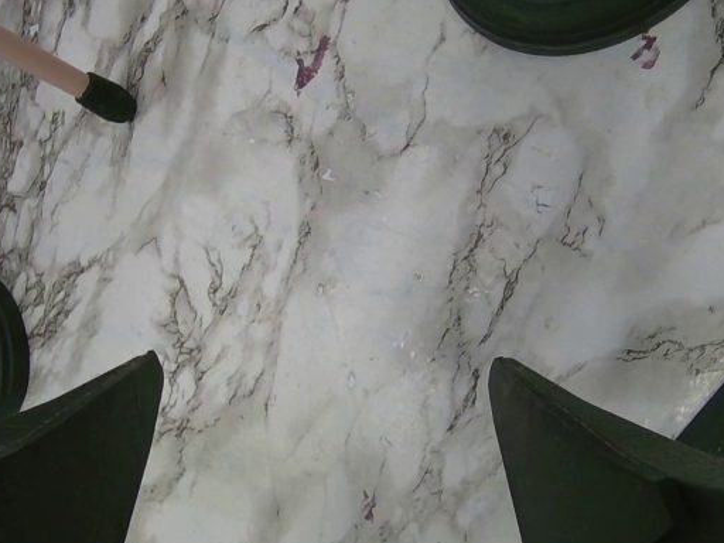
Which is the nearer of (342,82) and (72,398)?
(72,398)

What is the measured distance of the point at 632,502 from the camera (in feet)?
0.25

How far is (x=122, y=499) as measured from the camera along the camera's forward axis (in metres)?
0.12

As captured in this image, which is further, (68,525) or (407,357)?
(407,357)

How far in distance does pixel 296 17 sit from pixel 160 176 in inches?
4.26

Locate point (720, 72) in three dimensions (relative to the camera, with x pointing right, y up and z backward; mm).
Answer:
(120, 67, -191)

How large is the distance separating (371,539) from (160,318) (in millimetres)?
158

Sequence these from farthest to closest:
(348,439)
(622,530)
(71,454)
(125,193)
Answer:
1. (125,193)
2. (348,439)
3. (71,454)
4. (622,530)

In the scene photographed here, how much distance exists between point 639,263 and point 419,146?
97 millimetres

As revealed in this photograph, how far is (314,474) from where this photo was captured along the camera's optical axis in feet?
0.86

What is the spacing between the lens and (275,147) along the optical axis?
0.870ft

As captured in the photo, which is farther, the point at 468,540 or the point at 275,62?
the point at 275,62

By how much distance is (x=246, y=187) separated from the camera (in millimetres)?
273

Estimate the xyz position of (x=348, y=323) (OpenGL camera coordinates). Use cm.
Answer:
(-0.6, -2.4, -25.1)

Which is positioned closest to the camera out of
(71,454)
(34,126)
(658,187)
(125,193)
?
(71,454)

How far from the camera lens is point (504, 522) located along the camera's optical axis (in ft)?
0.73

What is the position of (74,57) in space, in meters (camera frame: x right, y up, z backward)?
(-0.167, 0.124, -0.321)

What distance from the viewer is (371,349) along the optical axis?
9.73 inches

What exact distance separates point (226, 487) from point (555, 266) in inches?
7.77

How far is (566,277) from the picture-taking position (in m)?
0.21

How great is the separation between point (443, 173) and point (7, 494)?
190 mm

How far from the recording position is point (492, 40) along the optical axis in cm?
21.7

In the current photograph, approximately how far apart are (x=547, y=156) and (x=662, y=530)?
16.8 cm
